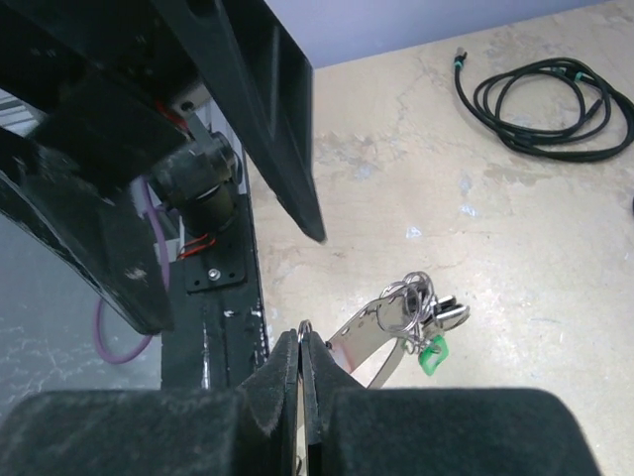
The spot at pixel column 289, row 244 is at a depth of 505 millimeters.
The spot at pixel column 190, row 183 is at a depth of 417 millimeters.
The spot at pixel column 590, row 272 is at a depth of 438 millimeters.
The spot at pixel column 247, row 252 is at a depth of 503 millimeters.
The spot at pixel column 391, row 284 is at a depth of 460 millimeters.
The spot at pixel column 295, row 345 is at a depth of 117 millimeters.
